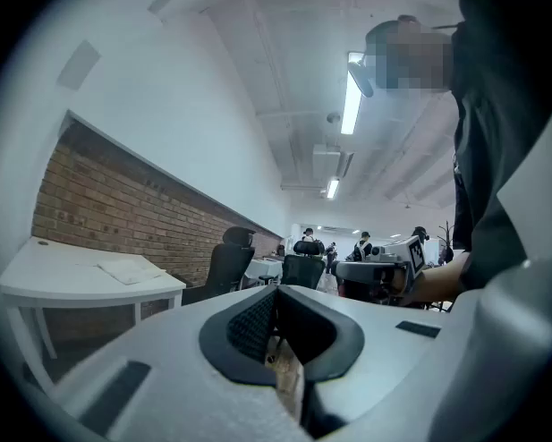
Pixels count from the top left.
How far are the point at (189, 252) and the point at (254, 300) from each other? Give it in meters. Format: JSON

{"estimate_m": 1.551}

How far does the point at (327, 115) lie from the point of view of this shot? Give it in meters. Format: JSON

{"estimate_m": 1.721}

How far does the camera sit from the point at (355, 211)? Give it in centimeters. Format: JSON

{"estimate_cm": 433.2}

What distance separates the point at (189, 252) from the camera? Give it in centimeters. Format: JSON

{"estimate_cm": 129.4}

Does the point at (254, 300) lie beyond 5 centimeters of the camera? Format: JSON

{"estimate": true}

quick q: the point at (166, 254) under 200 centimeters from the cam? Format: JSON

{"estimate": true}

